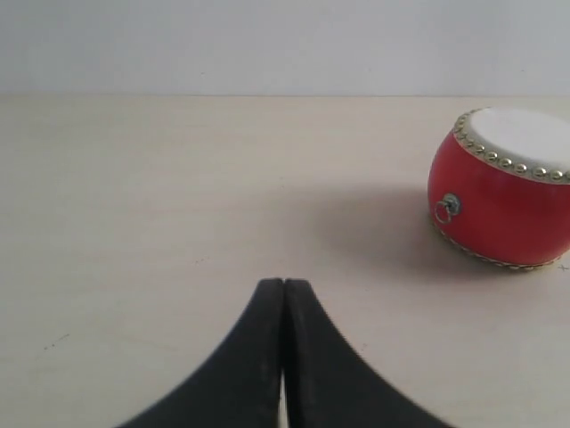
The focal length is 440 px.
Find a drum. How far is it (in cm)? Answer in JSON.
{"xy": [500, 193], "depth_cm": 32.6}
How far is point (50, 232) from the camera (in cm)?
38.5
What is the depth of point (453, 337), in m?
0.313
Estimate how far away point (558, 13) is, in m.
0.634
